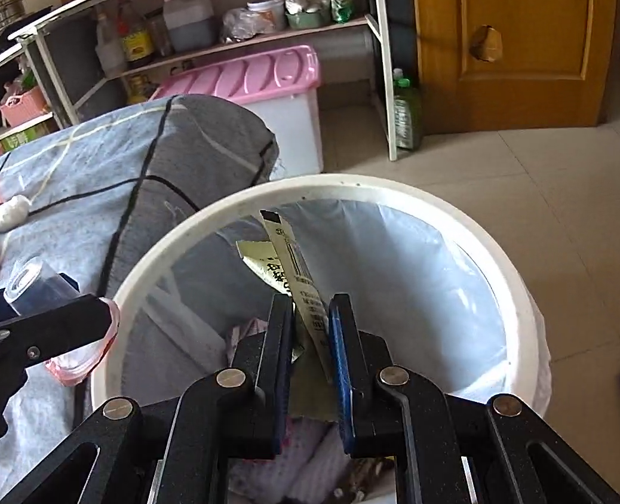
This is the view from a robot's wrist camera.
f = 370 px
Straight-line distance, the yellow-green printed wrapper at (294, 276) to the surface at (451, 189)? I get 0.980 m.
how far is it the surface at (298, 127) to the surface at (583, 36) I'd say 1.048 m.
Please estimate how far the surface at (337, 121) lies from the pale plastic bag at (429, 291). Around 1.187 m, point to point.
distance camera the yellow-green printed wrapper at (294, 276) Around 0.124 m.
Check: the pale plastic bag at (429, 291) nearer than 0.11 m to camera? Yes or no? no
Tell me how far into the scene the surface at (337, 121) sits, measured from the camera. 1.315 m or so.
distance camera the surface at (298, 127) Approximately 0.953 m.
